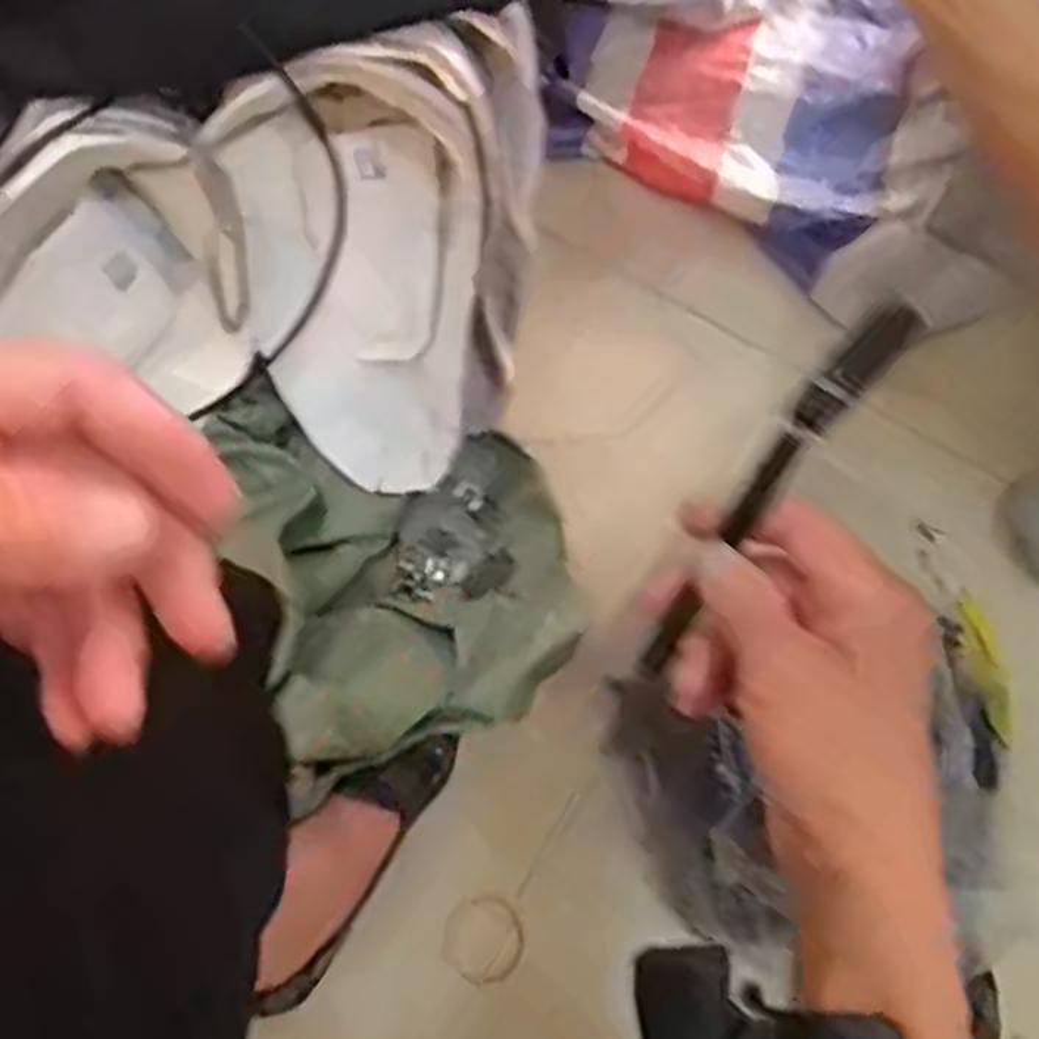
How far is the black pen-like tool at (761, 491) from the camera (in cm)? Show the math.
Edge pixels: (913, 307), (637, 668)
Actual size parallel to the image plane ~ 14.8 cm
Size in pixels = sqrt((913 - 637)**2 + (668 - 307)**2) = 454 px
Focal length ~ 1100 px
Distance = focal length * actual size / size in pixels = 1100 * 14.8 / 454 = 35.9 cm
